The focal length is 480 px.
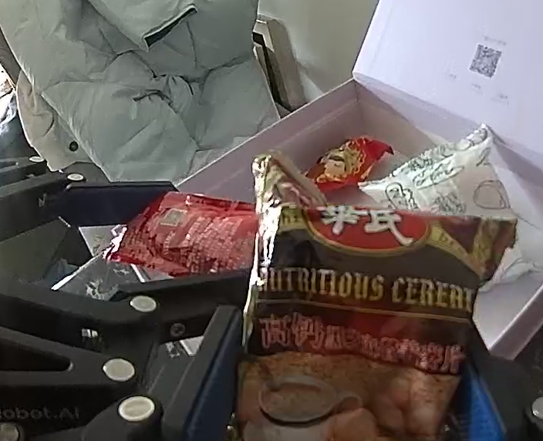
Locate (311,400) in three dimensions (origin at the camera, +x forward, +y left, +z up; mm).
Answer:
(98, -8, -39)

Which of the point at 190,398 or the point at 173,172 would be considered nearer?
the point at 190,398

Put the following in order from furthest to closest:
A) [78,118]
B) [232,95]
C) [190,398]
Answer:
[232,95], [78,118], [190,398]

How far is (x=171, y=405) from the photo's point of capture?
0.081 metres

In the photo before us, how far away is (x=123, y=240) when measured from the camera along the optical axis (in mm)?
197

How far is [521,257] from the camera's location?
0.238 m

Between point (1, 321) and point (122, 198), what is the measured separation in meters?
0.093

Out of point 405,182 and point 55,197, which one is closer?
point 55,197

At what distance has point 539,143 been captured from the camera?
0.248 meters

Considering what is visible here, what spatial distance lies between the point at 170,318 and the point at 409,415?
0.070m

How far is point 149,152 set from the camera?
2.540 feet

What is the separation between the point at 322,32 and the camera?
0.783m

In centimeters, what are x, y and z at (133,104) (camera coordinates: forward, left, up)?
(75.4, 23.4, 18.9)

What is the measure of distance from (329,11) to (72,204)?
66.6 cm

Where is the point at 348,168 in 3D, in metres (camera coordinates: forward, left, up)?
(0.340, -0.055, 0.038)

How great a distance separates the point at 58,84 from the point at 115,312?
2.273ft

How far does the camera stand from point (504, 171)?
0.276 m

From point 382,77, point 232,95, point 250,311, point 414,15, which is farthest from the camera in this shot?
point 232,95

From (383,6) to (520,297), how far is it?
0.241m

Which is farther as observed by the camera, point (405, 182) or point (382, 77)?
point (382, 77)

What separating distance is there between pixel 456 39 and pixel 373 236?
9.81 inches

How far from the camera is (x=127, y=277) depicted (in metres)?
0.363

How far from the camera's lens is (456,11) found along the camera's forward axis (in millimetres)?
287
